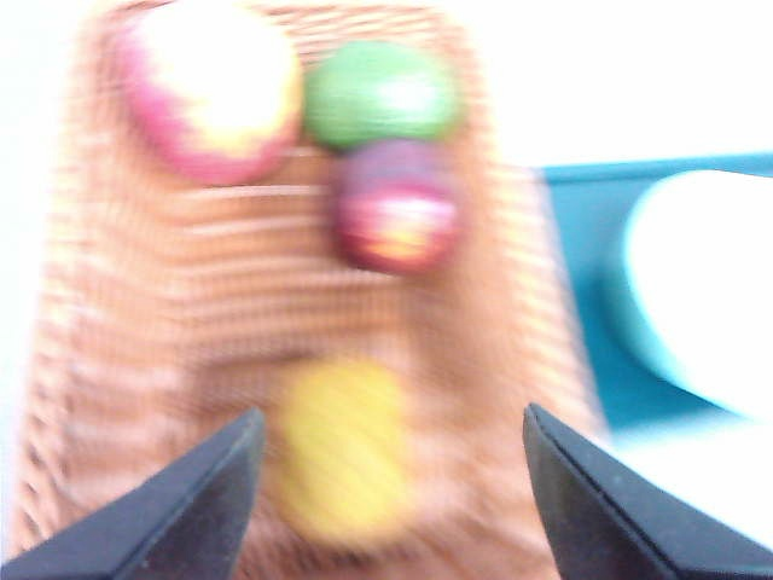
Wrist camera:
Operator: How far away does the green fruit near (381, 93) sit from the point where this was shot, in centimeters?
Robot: About 25.9cm.
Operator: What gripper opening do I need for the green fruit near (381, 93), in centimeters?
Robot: About 4.9cm.
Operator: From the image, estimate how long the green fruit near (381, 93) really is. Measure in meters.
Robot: About 0.073m.
